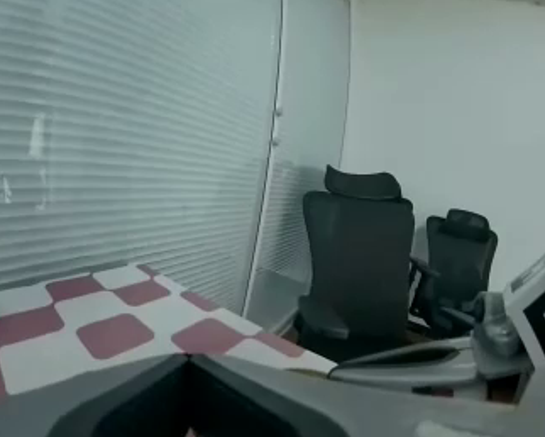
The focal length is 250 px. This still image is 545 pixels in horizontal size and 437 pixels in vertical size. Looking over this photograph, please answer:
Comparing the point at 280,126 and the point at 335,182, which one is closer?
the point at 280,126

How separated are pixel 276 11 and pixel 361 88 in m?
1.21

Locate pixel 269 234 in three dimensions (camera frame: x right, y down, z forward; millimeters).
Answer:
(-9, 64, 1035)

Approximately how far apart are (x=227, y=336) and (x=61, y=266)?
1.004 ft

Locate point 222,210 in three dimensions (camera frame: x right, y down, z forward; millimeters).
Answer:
(-139, -22, 719)

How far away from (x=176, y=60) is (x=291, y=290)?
1.33 metres

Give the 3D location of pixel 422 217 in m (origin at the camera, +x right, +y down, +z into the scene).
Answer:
(1.057, -0.010, 1.811)

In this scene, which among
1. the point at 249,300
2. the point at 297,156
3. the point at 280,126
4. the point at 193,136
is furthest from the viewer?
the point at 297,156

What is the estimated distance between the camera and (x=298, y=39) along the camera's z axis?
0.95m

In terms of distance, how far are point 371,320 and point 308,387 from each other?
1.09m

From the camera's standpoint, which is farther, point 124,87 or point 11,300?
point 124,87

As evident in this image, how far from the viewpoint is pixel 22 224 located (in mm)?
259

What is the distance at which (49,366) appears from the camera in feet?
0.52

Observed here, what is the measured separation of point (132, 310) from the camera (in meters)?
0.30

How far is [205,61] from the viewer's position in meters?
0.54

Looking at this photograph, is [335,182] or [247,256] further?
[335,182]

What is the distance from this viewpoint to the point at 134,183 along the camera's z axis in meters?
0.44

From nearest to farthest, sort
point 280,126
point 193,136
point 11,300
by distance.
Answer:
point 11,300, point 193,136, point 280,126

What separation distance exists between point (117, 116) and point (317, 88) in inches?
41.53

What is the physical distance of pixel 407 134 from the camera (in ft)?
5.86

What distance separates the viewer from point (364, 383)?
0.15m

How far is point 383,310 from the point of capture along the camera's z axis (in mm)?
1047

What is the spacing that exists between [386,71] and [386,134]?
0.46m
